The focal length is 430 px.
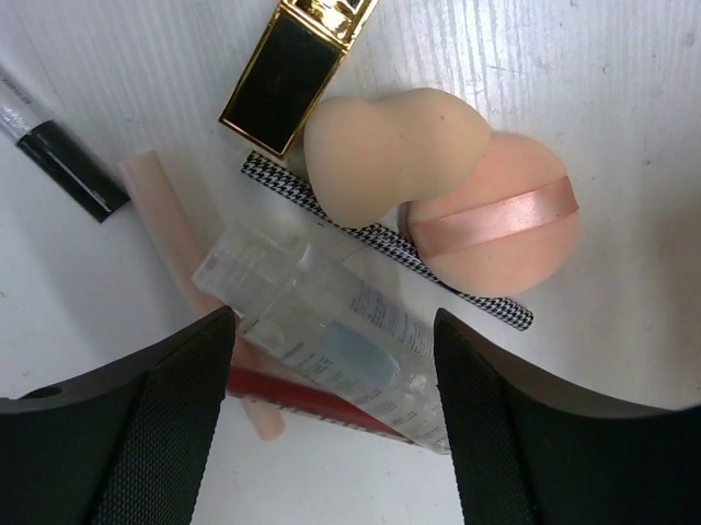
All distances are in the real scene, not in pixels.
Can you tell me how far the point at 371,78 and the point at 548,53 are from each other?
0.060 meters

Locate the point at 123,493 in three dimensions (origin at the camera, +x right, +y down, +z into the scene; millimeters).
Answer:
(-41, 40, 76)

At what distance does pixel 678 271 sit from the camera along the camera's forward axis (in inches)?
7.03

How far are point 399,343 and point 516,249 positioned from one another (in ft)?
0.173

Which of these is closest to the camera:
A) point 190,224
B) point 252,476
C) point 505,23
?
point 505,23

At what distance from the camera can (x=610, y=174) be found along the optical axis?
160 mm

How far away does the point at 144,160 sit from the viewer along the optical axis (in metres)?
0.148

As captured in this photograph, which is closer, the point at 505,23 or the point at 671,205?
the point at 505,23

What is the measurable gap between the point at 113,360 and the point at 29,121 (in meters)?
0.098

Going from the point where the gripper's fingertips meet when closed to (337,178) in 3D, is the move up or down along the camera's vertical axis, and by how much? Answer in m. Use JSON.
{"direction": "up", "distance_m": 0.042}

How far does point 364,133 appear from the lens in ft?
0.395

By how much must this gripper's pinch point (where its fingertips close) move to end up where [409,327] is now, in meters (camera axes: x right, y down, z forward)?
(0.027, 0.004, 0.004)

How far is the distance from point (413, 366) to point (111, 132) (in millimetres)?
132

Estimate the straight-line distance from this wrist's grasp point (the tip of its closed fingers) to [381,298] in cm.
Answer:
1.9

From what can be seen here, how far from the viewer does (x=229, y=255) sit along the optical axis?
0.152 m

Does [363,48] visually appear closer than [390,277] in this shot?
Yes

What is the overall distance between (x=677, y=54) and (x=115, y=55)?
0.187 m

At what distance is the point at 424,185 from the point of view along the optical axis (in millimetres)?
129

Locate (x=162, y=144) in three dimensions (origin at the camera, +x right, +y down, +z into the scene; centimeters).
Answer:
(-6.5, -4.3, 14.8)

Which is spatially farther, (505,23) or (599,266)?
(599,266)

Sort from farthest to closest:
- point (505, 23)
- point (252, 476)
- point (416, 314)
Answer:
point (252, 476), point (416, 314), point (505, 23)

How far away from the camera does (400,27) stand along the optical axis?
5.40 inches

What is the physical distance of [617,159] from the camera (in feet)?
0.519

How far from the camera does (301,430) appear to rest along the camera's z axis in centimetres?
20.4

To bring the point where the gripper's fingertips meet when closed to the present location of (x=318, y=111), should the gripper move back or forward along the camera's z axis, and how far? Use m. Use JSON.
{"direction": "back", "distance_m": 0.023}

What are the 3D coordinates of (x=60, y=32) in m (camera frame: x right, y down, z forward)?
(-0.091, -0.074, 0.133)

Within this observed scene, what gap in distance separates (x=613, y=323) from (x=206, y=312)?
17.5 cm
